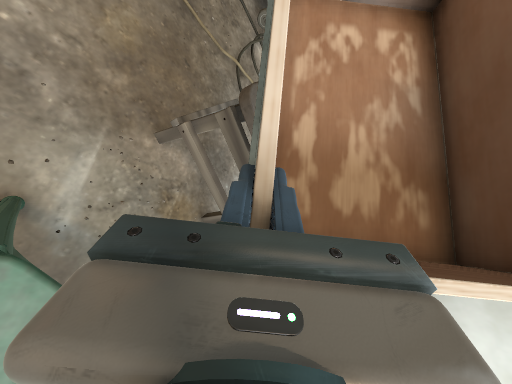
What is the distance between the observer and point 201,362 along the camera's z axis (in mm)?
40

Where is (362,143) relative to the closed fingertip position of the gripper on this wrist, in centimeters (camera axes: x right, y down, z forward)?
(17.2, -6.8, 17.2)

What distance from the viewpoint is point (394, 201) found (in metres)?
0.318

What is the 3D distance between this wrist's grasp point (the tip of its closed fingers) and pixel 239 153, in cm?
31.4

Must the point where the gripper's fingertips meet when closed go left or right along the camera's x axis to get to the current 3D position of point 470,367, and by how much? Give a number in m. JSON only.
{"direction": "right", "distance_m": 0.044}

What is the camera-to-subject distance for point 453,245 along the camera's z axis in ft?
1.008

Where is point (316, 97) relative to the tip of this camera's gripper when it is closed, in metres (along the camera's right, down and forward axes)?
(0.100, -0.152, 0.187)

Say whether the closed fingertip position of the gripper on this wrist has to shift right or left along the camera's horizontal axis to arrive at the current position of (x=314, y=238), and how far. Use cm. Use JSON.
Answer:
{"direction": "right", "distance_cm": 1.7}

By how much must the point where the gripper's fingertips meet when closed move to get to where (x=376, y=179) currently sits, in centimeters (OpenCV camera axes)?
(18.9, -0.8, 16.0)

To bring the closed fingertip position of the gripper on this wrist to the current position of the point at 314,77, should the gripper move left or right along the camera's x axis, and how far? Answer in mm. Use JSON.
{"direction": "right", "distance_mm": 99}

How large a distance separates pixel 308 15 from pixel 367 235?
418 mm

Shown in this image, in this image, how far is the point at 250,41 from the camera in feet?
3.219

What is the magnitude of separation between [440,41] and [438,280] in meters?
0.480

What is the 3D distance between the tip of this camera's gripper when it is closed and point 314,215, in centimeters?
17.5

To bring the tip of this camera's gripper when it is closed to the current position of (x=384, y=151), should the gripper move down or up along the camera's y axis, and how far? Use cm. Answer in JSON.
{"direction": "up", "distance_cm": 5.5}

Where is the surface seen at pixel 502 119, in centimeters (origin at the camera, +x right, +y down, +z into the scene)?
(32.3, -9.5, 26.4)

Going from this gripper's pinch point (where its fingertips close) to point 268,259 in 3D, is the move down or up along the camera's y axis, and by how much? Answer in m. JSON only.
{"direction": "down", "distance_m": 0.035}

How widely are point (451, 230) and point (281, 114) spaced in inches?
12.75

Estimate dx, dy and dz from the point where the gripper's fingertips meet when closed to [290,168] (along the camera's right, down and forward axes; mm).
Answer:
(50, -25, 159)

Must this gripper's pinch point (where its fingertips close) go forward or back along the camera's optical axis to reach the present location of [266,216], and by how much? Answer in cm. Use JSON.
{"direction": "back", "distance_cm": 4.4}
